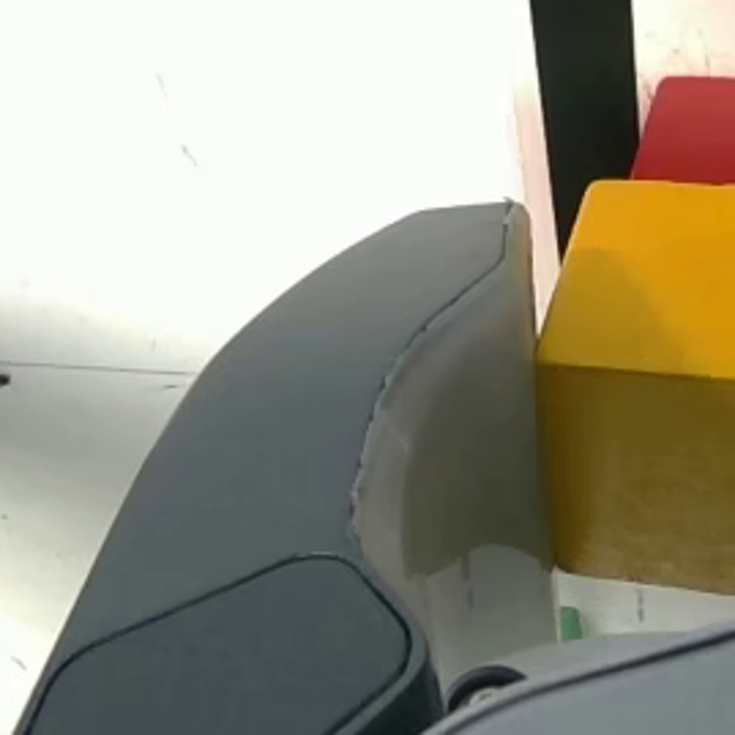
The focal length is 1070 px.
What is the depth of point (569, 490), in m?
0.122
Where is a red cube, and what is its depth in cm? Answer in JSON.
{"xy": [714, 132], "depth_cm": 17.1}
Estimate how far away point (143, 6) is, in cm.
20.5
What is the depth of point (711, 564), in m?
0.122
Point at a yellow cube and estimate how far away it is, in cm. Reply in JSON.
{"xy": [703, 353], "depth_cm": 11.4}
